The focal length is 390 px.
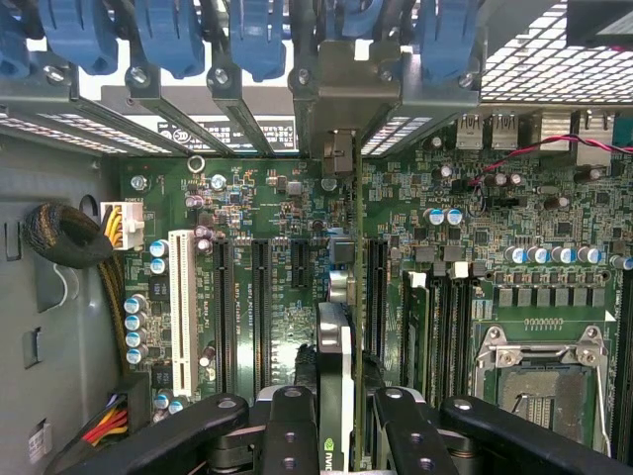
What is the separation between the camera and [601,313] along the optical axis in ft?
0.710

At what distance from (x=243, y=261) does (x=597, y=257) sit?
19.0 cm

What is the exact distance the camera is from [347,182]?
207mm

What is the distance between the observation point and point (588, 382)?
0.219 meters

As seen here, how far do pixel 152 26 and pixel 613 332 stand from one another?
0.263m

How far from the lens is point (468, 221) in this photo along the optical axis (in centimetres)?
21.0

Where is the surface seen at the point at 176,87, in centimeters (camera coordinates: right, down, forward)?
(-3.6, -3.9, 9.9)

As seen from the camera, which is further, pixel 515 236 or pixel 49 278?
pixel 515 236

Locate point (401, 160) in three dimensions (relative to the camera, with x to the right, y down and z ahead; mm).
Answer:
(45, -43, 207)

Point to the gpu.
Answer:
(335, 345)

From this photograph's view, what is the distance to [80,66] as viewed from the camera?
0.088m

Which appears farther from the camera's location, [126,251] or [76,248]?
[126,251]

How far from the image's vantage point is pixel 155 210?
20.6cm

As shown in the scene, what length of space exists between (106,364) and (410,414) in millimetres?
172

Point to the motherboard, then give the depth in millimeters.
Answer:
[268,197], 207 millimeters

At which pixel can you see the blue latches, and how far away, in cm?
(168, 34), 8.1 cm

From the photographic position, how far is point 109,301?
0.670ft

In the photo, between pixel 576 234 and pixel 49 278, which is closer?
pixel 49 278

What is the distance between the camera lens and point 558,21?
0.315 ft

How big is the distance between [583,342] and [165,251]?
23.5 cm
